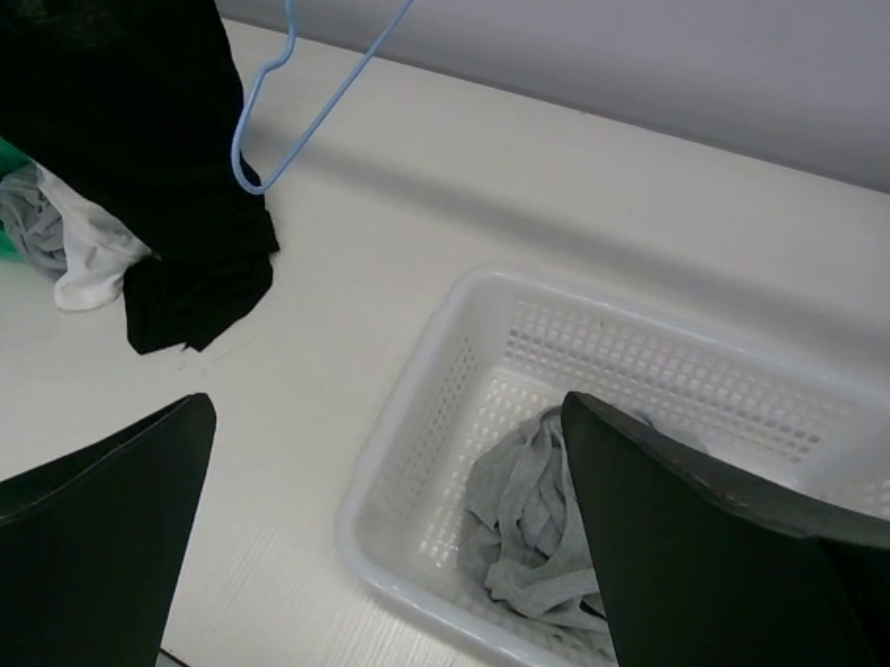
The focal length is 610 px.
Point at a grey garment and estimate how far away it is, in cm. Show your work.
Position in the image: (32, 221)
Endpoints: (8, 173), (59, 276)
Size in the image = √((59 - 8)² + (276 - 173)²) = 115 px
Physical size ≈ 11.2 cm
Distance from the camera = focal length × physical size / size in the image = 610 × 11.2 / 115 = 59.4 cm
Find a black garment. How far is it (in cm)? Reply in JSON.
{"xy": [66, 41], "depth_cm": 38.9}
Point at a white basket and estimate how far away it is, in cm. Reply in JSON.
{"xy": [511, 342], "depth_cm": 53.6}
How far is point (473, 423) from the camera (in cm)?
53.7
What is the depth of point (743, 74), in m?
0.651
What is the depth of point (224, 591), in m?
0.477
